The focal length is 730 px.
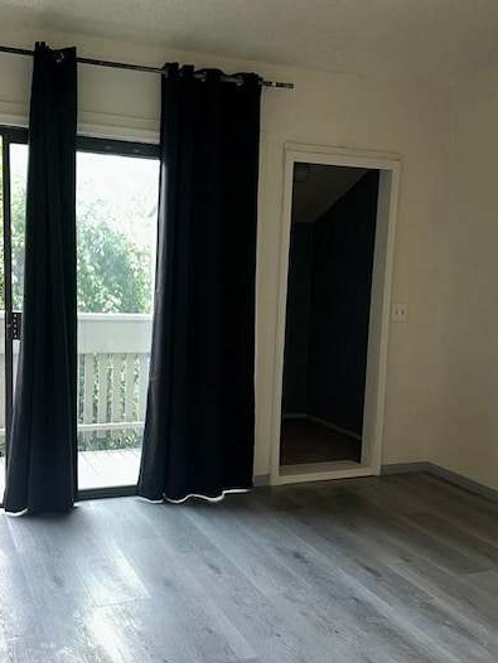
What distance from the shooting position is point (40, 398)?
12.2 feet

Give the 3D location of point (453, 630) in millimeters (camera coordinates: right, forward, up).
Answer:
(775, 2729, -1137)

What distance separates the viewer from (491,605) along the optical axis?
296cm

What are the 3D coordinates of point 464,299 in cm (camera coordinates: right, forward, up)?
(138, 473, 20)

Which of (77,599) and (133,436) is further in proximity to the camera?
(133,436)

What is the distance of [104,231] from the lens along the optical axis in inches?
159

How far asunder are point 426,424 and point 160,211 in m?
2.34

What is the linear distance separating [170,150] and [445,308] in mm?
2129

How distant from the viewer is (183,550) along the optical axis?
3.41 meters

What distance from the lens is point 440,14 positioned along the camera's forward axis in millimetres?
4091

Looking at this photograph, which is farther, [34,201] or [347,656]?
[34,201]

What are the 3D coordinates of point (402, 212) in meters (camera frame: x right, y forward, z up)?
(0.99, 4.80, 0.76)

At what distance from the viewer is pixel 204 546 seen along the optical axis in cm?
347

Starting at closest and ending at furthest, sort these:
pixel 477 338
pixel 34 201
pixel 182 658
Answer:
pixel 182 658 < pixel 34 201 < pixel 477 338

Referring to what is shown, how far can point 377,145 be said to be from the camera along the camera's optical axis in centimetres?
467

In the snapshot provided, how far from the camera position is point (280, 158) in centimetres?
439

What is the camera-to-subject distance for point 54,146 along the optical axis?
3699 mm

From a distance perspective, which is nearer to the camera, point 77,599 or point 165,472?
point 77,599

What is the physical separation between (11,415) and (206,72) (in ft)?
6.93

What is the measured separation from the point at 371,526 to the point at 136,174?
2.32 metres

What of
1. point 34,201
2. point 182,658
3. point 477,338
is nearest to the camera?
point 182,658

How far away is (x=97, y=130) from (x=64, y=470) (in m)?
1.81

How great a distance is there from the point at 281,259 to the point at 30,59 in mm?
1728
